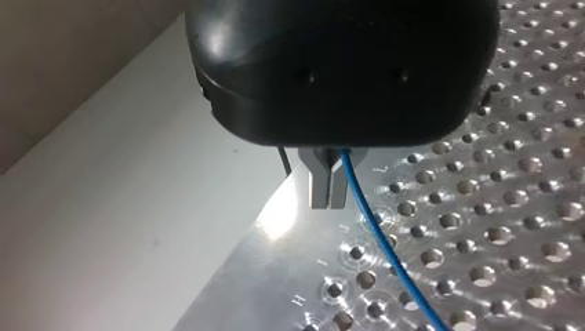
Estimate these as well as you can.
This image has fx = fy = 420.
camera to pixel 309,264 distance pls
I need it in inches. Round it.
8 in.
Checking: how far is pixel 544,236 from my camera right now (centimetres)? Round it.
16 cm.
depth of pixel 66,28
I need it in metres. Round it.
2.04 m.
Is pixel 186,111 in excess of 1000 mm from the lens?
Yes.
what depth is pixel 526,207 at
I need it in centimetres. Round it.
17 cm.
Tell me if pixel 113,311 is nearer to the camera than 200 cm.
Yes.
